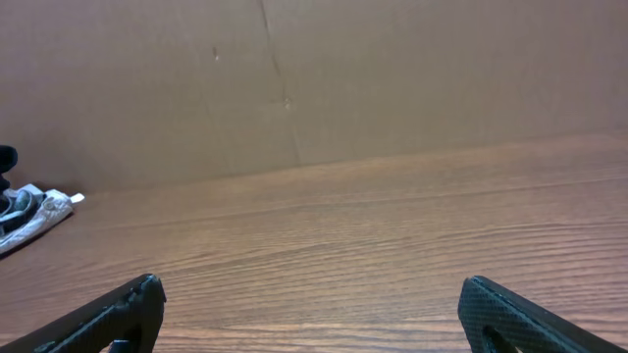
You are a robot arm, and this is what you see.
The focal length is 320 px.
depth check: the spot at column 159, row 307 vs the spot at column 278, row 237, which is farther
The more distant is the spot at column 278, row 237.
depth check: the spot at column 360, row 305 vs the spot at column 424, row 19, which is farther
The more distant is the spot at column 424, row 19.
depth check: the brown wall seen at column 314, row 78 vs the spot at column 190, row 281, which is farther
The more distant is the brown wall seen at column 314, row 78.
